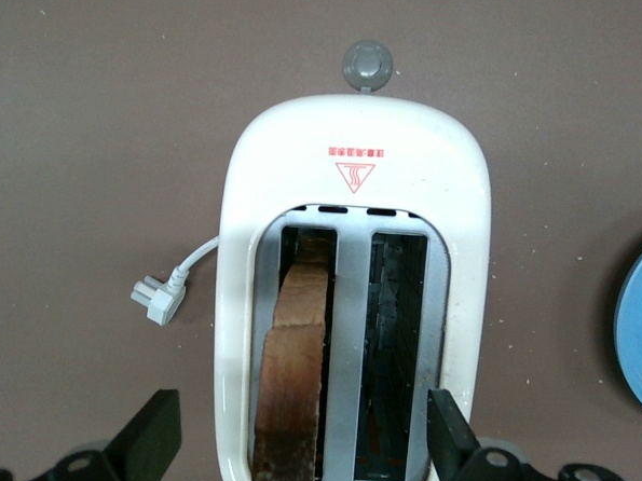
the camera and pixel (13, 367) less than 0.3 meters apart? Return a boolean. false
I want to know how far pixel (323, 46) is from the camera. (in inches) 13.0 inches from the camera.
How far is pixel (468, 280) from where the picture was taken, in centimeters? I'd say 18.9 centimeters.
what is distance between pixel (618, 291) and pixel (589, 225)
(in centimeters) Around 6.3 centimeters, point to point.
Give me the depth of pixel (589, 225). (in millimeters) The camera is 338 millimeters from pixel (589, 225).
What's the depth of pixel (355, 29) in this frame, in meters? It's 0.328 meters away.
